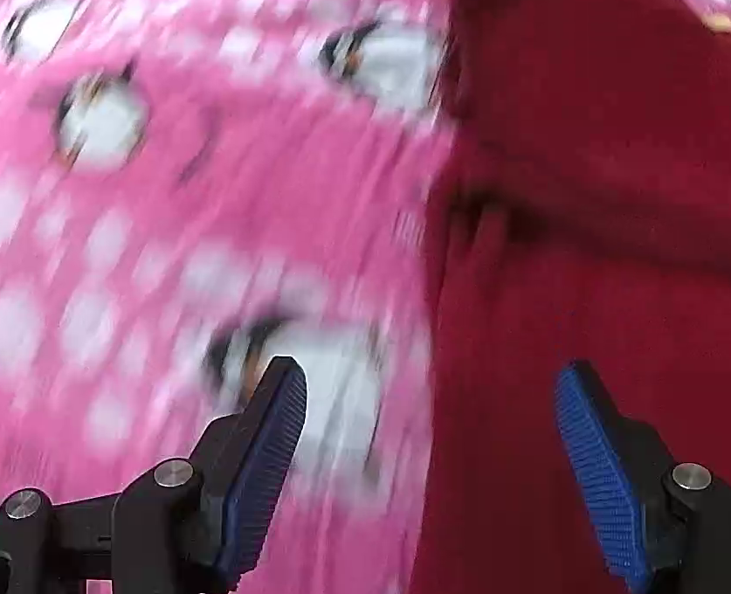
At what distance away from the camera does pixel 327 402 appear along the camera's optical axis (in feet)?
0.489

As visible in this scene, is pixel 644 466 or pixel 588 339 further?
pixel 588 339

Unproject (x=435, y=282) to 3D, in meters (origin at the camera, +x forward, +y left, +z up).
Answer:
(0.174, -0.023, 0.005)

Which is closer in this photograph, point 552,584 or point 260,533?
point 260,533

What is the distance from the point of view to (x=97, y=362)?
0.135 meters

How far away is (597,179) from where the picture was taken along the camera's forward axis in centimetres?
19.1

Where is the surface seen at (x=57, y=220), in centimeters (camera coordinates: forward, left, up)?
(14.4, 9.4, 2.1)

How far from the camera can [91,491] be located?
0.121 m

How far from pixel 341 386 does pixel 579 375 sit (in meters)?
0.069

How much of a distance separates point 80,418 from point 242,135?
10.7 centimetres

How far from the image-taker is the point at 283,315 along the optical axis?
0.156 m

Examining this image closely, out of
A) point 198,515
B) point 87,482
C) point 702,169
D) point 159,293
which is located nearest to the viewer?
point 198,515

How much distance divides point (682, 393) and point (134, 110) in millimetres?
224

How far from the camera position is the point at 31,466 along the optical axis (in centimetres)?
11.7

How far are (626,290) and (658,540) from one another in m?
0.141

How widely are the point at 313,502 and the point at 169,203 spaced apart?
3.83 inches

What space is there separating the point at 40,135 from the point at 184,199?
0.191 ft

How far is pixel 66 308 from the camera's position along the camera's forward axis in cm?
13.7

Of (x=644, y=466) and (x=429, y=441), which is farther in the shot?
(x=429, y=441)

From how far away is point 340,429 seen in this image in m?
0.147

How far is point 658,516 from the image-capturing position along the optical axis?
0.068 meters

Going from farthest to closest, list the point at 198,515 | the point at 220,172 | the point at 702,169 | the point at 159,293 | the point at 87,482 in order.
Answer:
the point at 702,169 > the point at 220,172 > the point at 159,293 > the point at 87,482 > the point at 198,515

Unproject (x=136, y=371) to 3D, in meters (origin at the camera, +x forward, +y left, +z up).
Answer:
(0.137, 0.062, -0.021)
